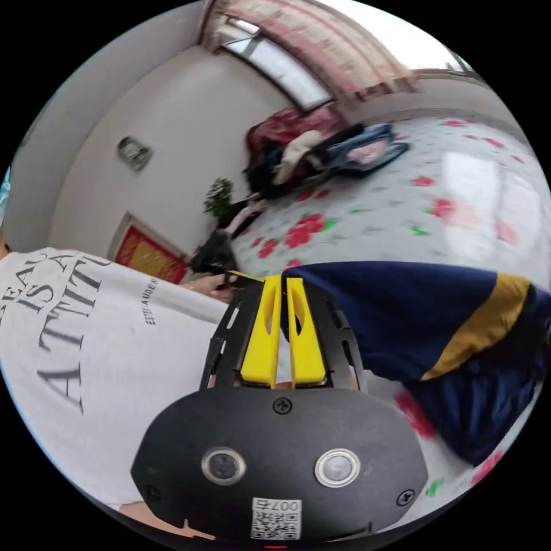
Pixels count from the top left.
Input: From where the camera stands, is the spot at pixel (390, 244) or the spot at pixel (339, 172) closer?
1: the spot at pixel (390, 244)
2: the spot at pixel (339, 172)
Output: 1
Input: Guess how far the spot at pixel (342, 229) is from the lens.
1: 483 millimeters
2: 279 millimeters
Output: 1
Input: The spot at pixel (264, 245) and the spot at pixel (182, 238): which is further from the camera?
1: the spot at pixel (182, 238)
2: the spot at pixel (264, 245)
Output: 1
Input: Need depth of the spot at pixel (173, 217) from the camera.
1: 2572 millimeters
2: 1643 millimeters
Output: 2
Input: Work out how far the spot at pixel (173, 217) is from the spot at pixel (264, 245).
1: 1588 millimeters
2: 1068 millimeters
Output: 1
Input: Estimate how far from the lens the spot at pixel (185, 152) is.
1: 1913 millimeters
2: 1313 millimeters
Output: 2
